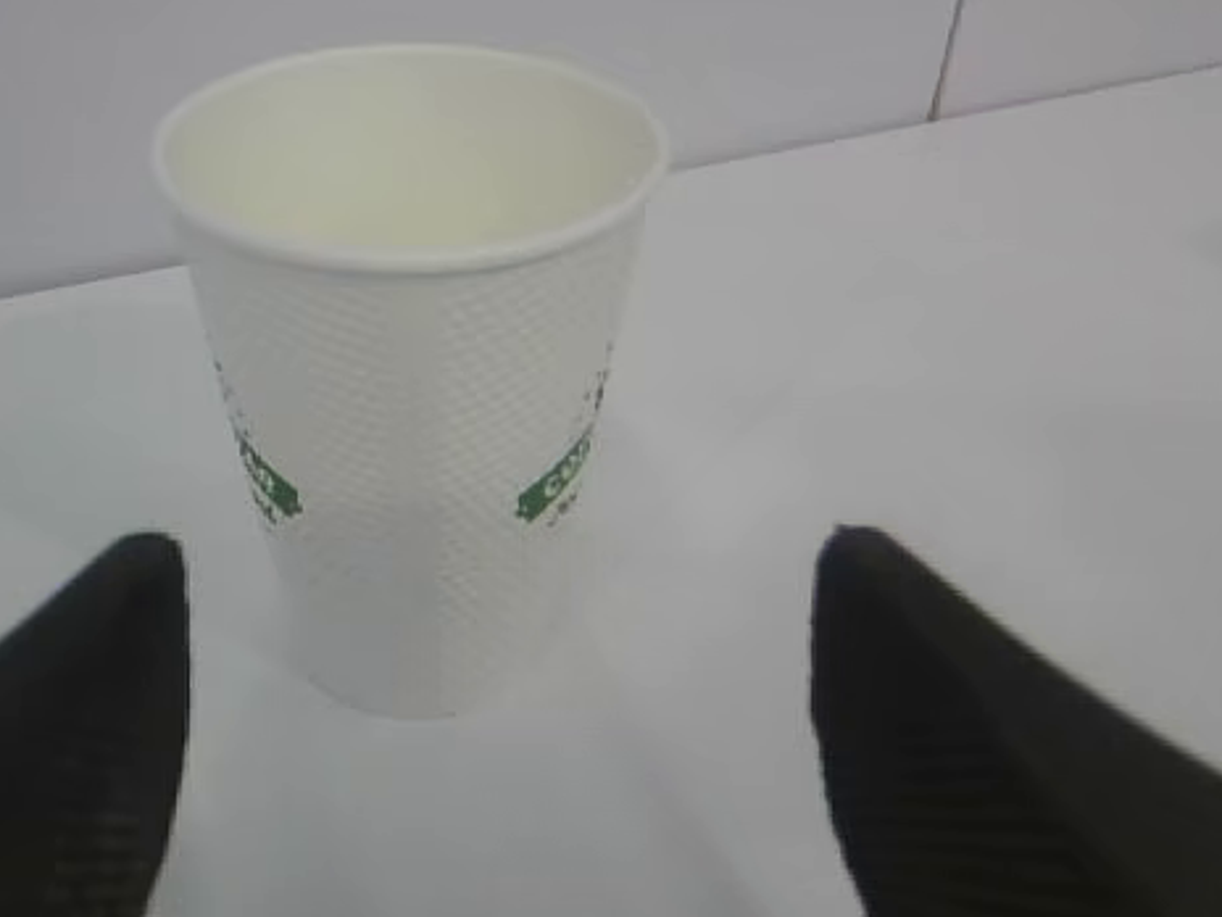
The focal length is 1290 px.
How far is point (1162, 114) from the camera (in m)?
0.61
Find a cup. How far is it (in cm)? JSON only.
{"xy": [417, 383], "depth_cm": 22.2}
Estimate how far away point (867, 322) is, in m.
0.43
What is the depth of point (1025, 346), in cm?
42.9
